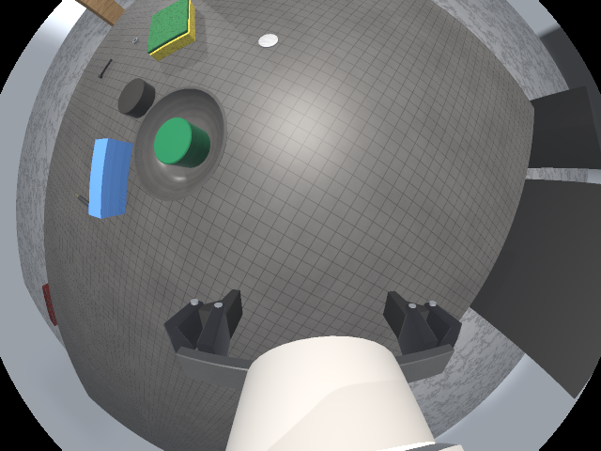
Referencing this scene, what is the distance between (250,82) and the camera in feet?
0.552

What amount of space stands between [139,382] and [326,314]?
47.0 centimetres

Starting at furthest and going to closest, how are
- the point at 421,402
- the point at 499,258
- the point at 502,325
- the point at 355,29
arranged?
the point at 421,402 > the point at 499,258 > the point at 502,325 > the point at 355,29

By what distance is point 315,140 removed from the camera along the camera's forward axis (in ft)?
0.588

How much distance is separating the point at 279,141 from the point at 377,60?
14.7 cm

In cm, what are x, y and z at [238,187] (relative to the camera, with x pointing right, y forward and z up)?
(-5.9, 18.7, 3.6)

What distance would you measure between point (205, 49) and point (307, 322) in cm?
34.3

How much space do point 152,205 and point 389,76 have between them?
11.81 inches

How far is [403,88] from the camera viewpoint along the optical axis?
0.167 meters

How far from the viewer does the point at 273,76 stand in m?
0.167

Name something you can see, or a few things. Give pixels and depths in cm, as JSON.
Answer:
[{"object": "sponge", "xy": [176, 37], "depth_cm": 13.1}, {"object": "coin", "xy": [268, 40], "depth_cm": 15.7}, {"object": "block", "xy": [109, 178], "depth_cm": 15.2}, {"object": "bowl", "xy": [195, 112], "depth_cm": 16.7}, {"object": "cylinder", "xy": [181, 144], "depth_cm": 13.7}]

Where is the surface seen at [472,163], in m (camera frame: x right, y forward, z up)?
(0.211, 0.179, 0.075)

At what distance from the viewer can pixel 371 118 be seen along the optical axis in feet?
0.573

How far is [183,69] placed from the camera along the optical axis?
162mm

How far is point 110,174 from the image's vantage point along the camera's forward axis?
0.152 metres

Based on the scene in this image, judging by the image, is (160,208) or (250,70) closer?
(250,70)

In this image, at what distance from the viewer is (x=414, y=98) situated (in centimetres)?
16.8

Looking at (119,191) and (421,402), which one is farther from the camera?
(421,402)
